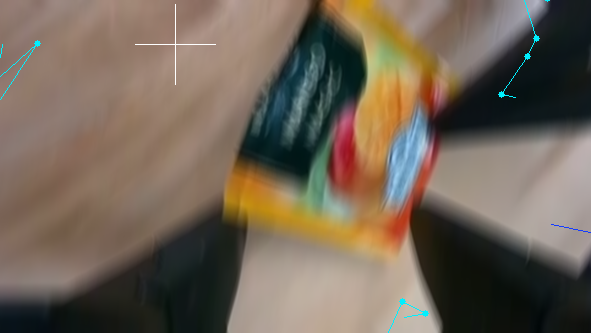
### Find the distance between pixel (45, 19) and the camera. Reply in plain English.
It's about 66 mm away.

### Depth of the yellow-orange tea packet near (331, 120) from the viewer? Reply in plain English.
104 mm or so.

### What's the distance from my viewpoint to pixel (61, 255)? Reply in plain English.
Estimated at 82 mm.

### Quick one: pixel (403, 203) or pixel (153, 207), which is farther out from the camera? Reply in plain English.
Pixel (403, 203) is more distant.

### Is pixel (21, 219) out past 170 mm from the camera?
no

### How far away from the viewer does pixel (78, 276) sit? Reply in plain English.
About 86 mm from the camera.

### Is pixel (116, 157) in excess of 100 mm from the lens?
no

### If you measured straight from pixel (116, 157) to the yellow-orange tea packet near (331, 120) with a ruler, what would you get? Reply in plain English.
Close to 52 mm.

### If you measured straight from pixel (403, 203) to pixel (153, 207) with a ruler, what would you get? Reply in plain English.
Around 78 mm.

